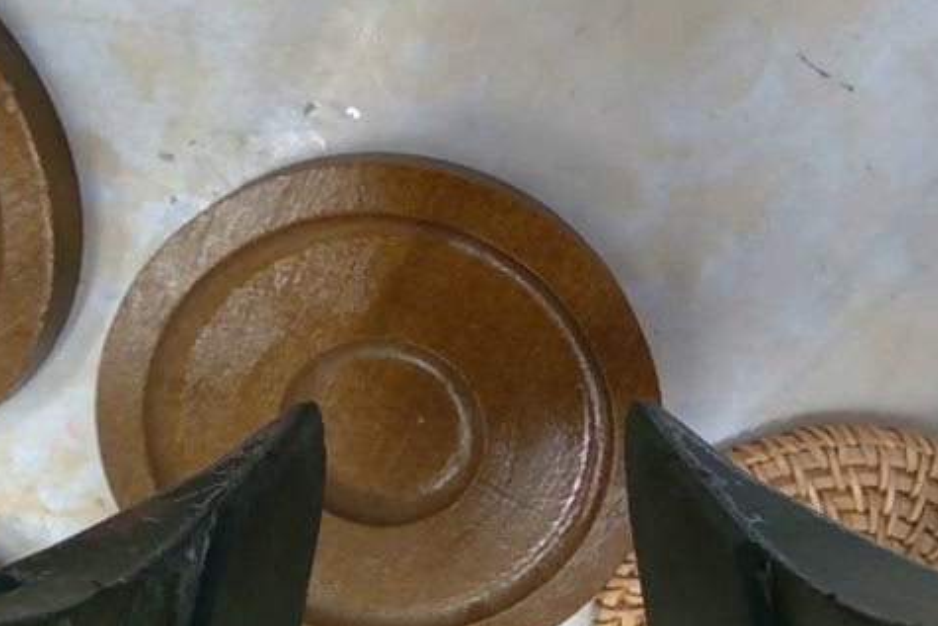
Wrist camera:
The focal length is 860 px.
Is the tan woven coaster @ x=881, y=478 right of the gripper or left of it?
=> For the tan woven coaster @ x=881, y=478, it's right.
